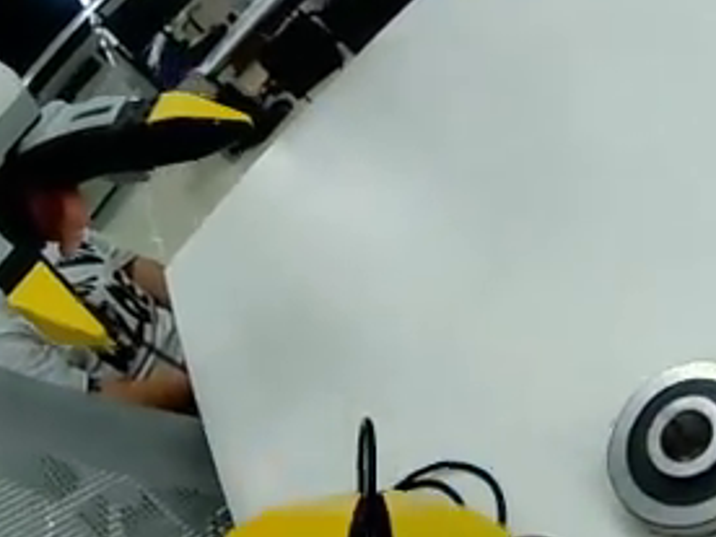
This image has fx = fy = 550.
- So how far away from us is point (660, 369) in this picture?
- 138 mm
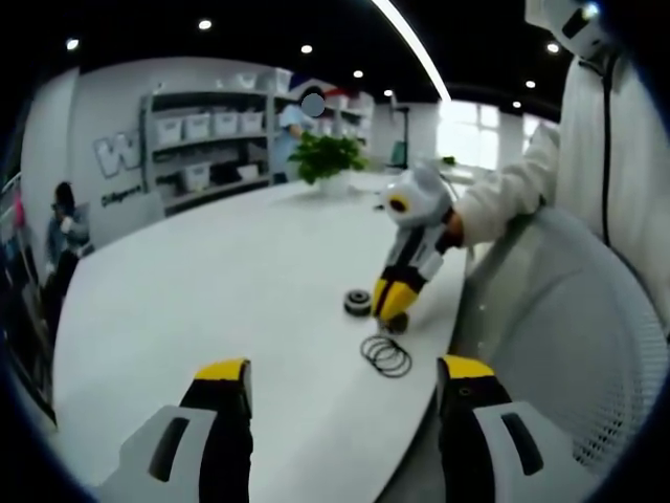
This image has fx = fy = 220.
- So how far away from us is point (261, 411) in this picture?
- 166 mm
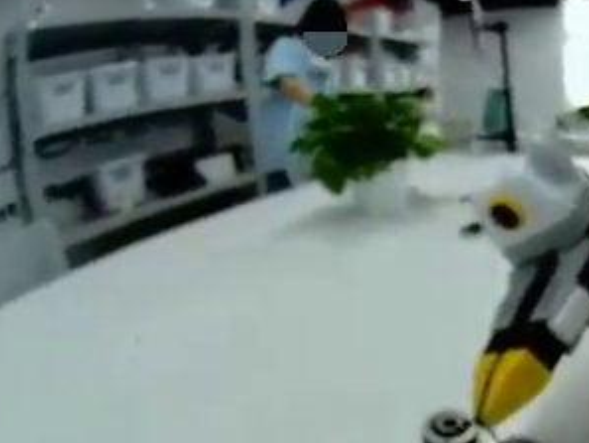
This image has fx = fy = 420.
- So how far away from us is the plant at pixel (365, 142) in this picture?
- 918 mm
